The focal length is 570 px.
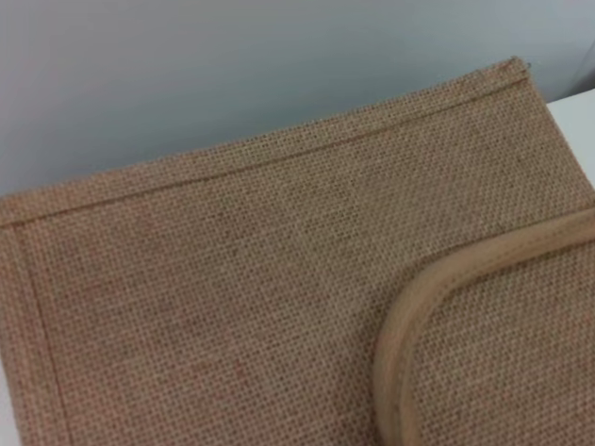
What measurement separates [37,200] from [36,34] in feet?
0.204

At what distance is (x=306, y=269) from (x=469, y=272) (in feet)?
0.209

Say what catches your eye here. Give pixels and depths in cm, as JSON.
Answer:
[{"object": "handle strap", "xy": [412, 318], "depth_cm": 21.4}]

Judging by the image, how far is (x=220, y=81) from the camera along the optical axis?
0.882 ft

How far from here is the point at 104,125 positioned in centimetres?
26.1

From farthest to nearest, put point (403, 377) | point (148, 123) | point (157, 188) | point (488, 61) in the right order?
point (488, 61) → point (148, 123) → point (157, 188) → point (403, 377)

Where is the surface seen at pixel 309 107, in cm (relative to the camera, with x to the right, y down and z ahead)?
(0.7, -6.1, 30.7)

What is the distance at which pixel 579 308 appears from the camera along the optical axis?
0.761 feet

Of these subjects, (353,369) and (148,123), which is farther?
(148,123)

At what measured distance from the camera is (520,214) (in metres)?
0.251

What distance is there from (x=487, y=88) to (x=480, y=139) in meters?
0.027

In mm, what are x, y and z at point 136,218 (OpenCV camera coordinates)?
(-64, -2, 226)

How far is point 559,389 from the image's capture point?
21.2cm

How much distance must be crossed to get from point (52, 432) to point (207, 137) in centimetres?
15.9

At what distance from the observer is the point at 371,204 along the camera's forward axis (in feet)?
0.801

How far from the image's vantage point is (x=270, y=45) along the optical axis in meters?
0.265

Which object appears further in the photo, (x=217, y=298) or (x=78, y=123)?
(x=78, y=123)

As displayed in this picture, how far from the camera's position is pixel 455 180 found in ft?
0.831
